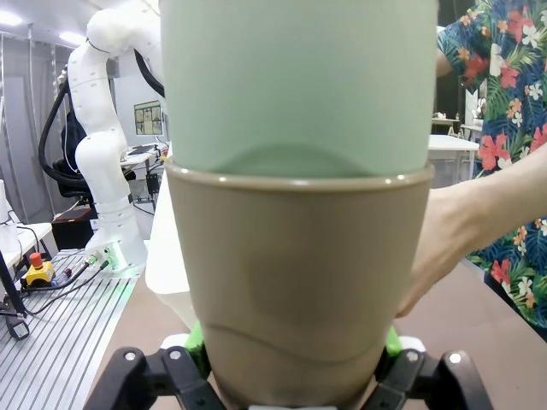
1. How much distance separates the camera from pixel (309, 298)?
about 66 mm
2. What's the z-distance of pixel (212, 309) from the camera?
about 78 mm
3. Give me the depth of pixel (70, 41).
about 3242 mm
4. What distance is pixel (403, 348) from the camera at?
about 95 mm
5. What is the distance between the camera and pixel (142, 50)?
about 662 mm
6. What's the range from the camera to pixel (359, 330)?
about 74 mm
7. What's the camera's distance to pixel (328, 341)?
about 73 mm
